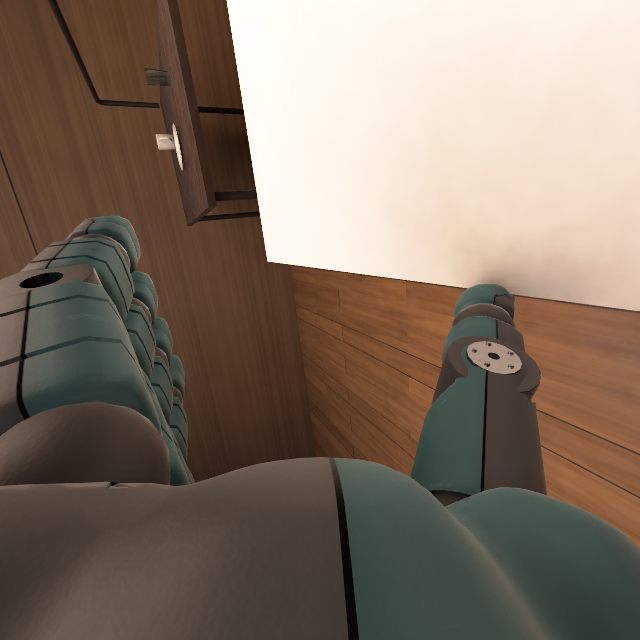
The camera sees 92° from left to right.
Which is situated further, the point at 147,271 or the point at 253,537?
the point at 147,271

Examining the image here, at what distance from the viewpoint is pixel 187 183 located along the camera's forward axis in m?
1.589

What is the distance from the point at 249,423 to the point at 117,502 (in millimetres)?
3252

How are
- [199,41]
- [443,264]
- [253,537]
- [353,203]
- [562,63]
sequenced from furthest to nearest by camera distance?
[199,41]
[353,203]
[443,264]
[562,63]
[253,537]

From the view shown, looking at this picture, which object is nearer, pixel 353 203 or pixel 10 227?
pixel 353 203

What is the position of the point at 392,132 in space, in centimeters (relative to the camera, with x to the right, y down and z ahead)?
(5.1, -13.1, 21.4)

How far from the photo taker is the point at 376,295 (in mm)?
1756

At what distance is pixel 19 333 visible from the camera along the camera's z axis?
0.061 metres

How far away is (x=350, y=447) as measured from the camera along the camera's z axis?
2.571 metres

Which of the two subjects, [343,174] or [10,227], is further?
[10,227]

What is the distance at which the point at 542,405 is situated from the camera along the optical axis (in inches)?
40.82

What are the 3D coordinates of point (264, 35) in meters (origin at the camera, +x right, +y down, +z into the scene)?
(-0.065, -0.334, 0.360)

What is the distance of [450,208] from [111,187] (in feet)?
8.828

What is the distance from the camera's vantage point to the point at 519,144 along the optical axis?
0.144 meters

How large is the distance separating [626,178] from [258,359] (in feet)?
9.710

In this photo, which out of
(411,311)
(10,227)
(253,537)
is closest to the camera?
(253,537)

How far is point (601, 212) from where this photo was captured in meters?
0.123

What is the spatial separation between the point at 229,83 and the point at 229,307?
5.772ft

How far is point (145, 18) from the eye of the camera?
2.084m

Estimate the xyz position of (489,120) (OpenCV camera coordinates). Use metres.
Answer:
(0.085, -0.100, 0.154)

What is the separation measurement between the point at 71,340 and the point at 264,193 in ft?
1.550

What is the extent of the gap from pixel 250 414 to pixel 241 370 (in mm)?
480

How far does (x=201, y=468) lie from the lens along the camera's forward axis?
9.605ft
